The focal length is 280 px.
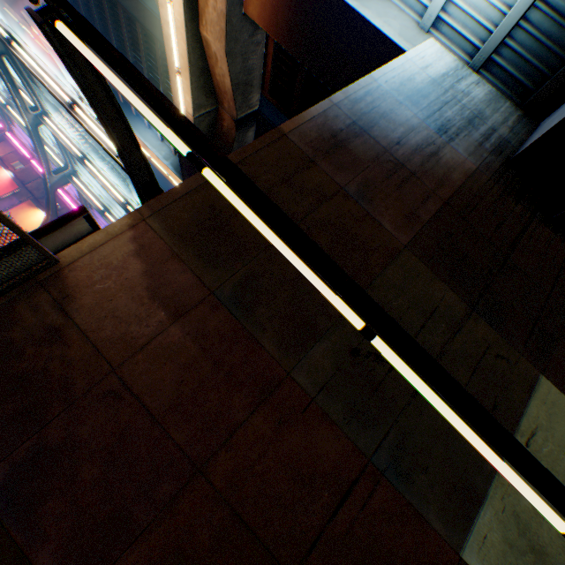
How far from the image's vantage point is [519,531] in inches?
146

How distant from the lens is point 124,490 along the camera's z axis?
9.89 ft

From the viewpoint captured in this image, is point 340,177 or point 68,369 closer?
point 68,369

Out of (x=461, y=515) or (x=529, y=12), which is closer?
(x=461, y=515)

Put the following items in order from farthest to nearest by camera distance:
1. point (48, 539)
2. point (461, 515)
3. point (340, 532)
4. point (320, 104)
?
1. point (320, 104)
2. point (461, 515)
3. point (340, 532)
4. point (48, 539)

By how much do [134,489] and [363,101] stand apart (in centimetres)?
765

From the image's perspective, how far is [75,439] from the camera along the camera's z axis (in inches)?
121

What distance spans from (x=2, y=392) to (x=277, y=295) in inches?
131

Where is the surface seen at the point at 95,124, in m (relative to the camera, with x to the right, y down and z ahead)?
(-4.12, -3.50, 6.24)

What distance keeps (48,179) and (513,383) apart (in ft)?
54.6

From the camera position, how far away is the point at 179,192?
440cm

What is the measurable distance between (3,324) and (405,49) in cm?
994

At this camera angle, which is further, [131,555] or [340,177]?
[340,177]

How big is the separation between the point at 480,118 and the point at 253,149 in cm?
581

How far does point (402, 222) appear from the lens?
514 cm

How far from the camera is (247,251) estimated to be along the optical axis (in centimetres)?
429

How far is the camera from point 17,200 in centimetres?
1570

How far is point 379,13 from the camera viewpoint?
7.61 metres

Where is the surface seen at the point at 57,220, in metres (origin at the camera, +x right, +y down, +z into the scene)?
(-3.42, -0.95, 4.30)

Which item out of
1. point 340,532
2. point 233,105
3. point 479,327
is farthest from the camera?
point 233,105

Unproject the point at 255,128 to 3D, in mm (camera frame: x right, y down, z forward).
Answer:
(-1454, -8316, 15250)

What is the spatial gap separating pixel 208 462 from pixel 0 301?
10.3 feet

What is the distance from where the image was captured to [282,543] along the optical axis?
3.14 metres
